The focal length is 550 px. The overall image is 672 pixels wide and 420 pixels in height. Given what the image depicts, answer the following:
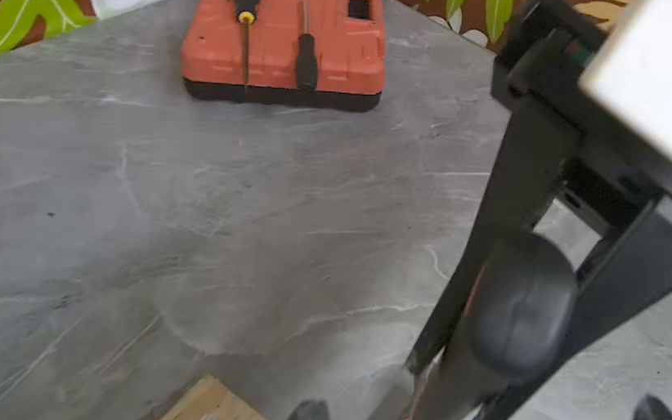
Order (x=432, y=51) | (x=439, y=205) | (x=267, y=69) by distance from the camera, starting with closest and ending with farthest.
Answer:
(x=439, y=205)
(x=267, y=69)
(x=432, y=51)

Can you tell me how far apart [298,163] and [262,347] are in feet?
0.564

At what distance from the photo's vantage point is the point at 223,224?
19.23 inches

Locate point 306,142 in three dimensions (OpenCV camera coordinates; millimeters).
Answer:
(-24, -63, 554)

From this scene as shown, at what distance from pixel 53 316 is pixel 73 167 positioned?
0.440 ft

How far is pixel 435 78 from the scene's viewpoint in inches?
24.99

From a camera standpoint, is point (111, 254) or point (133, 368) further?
point (111, 254)

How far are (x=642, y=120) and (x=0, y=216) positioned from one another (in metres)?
0.503

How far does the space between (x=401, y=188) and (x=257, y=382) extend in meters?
0.199

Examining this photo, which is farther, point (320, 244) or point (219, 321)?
point (320, 244)

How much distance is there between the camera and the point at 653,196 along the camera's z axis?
0.431 ft

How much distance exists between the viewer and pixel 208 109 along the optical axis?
0.577m

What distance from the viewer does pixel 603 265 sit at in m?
0.134

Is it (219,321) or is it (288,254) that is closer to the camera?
(219,321)

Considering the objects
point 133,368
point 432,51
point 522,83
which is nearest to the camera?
point 522,83

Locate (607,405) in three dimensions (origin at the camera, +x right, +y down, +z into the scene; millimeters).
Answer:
(199, 135, 392)

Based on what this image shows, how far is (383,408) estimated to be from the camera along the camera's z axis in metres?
0.396

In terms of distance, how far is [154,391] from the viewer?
1.327 feet

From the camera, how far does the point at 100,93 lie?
0.586 m

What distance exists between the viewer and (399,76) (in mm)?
633

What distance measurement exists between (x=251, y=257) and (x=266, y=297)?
0.037 m

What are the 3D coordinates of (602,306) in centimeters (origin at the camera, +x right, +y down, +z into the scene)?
(6.9, 2.4, 13.5)

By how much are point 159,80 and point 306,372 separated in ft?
1.098
